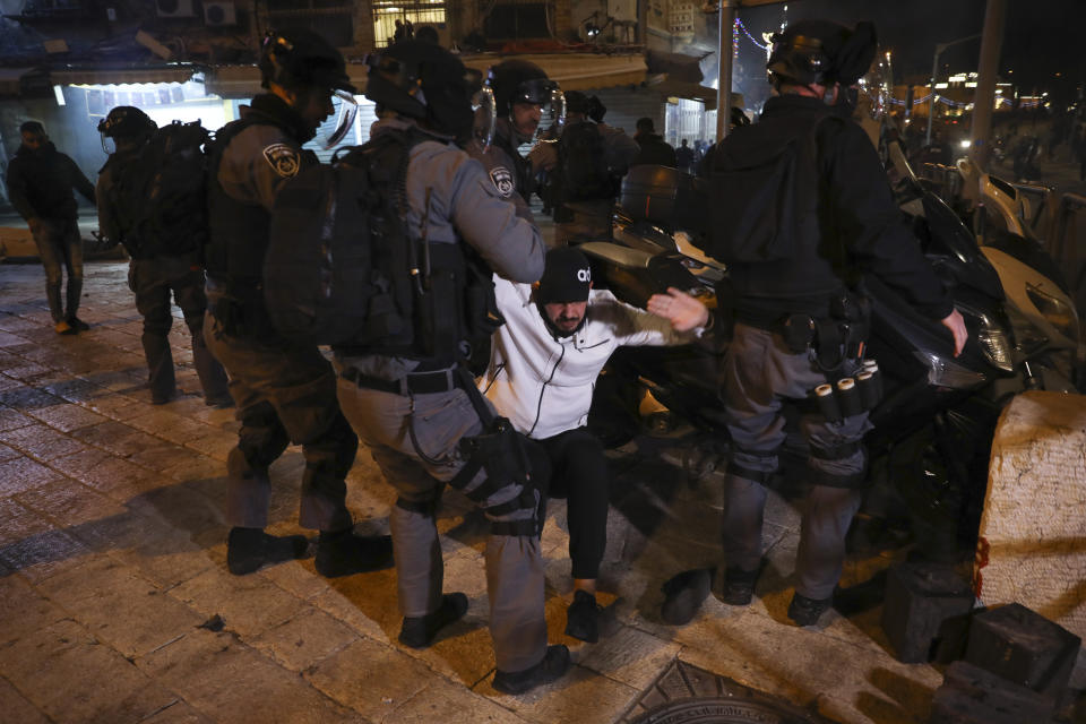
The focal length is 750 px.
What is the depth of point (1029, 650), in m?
2.270
